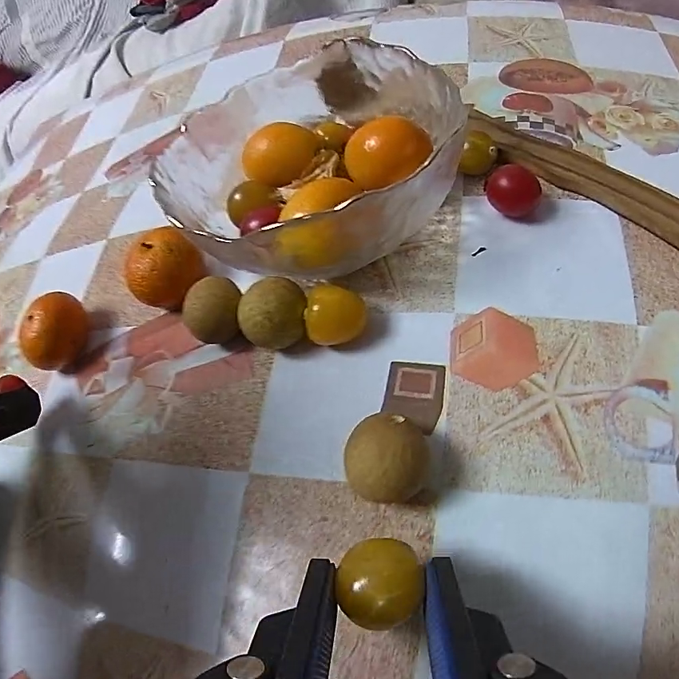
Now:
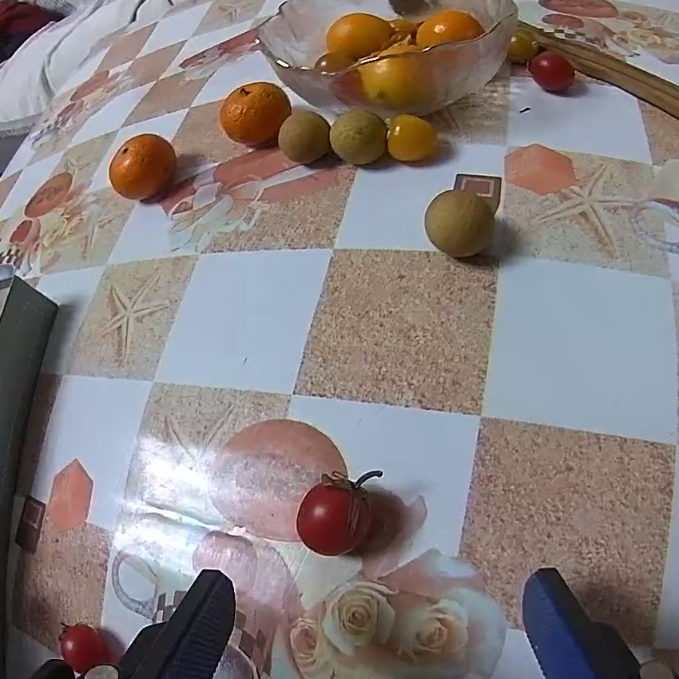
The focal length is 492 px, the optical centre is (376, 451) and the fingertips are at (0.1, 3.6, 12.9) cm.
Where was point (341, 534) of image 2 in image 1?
out of view
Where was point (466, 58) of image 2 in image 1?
[397, 206]
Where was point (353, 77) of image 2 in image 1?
[255, 245]
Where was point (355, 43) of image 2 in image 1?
[273, 167]
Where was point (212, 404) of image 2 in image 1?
[140, 649]
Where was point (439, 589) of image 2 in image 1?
out of view
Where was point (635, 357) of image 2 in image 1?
[594, 618]
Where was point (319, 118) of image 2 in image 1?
[229, 284]
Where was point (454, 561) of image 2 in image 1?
out of view
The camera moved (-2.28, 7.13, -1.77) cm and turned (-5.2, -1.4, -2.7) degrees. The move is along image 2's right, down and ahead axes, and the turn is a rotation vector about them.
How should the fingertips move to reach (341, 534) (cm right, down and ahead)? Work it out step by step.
Same point in image 1: out of view, so can't triangulate
Depth ~ 13.9 cm
Right of the camera = (x - centre x) * depth / focal length = (341 - 376) * 13.9 / 492 = -1.0 cm
Down from the camera = (y - centre y) * depth / focal length = (534 - 451) * 13.9 / 492 = 2.3 cm
From the fingertips = (right, down, depth) - fingertips = (-1.0, 2.3, 13.9) - (0.1, 3.6, 12.9) = (-1.1, -1.3, 1.0) cm
If I closed now, would that point be between the fingertips? maybe
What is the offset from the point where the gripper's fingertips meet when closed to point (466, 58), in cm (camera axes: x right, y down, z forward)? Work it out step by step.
Same point in image 1: (397, 206)
Lens distortion: too large to triangulate
Depth ~ 15.1 cm
Right of the camera ~ 3.6 cm
Down from the camera ~ -16.0 cm
From the fingertips = (right, down, depth) - fingertips = (3.6, -16.0, 15.1) - (0.1, 3.6, 12.9) = (3.5, -19.6, 2.2) cm
If I closed now, would that point be between the fingertips? no
